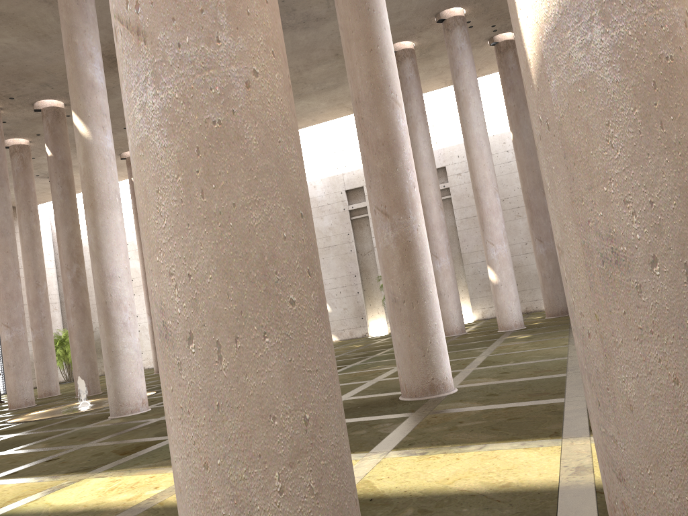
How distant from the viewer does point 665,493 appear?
2539mm

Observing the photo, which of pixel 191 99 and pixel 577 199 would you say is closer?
pixel 191 99

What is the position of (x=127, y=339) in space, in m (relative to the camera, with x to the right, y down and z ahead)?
(-4.68, 1.76, 12.87)

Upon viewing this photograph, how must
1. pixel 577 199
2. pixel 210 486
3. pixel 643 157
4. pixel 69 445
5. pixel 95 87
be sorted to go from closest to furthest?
pixel 210 486 < pixel 643 157 < pixel 577 199 < pixel 69 445 < pixel 95 87

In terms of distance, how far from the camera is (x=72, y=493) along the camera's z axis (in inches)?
250

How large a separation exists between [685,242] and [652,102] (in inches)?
24.4

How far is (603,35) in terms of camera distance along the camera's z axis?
8.67 ft

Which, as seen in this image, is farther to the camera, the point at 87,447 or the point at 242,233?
the point at 87,447

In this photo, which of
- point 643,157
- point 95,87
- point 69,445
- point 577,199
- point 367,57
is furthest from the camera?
point 95,87

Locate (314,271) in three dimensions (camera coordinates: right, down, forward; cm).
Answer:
(-13, 6, 267)

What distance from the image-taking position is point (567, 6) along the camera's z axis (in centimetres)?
272

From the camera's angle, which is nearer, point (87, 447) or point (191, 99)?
point (191, 99)

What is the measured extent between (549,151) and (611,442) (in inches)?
54.8

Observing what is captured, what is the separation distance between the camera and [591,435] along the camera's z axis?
5305mm

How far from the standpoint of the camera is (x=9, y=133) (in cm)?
2357

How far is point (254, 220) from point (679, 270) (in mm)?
1803

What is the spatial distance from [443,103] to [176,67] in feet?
88.5

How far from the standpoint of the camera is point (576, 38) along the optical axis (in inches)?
106

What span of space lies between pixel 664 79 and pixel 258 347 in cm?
208

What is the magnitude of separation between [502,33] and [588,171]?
2160 cm

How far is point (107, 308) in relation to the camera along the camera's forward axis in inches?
505

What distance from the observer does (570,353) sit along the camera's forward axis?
11013 mm

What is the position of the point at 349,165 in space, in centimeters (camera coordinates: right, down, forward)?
(29, -461, 2975)
